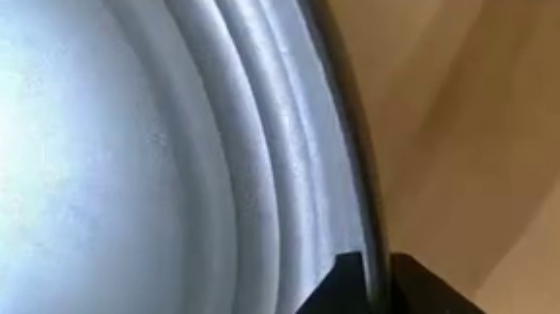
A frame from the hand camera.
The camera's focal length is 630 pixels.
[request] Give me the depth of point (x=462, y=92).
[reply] 175 millimeters, roughly.
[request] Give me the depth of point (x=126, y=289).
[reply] 155 millimeters, roughly.
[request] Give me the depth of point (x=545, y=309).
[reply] 188 millimeters, roughly.
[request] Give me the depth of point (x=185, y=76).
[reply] 130 millimeters, roughly.
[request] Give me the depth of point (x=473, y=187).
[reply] 182 millimeters, roughly.
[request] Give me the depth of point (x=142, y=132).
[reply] 141 millimeters, roughly.
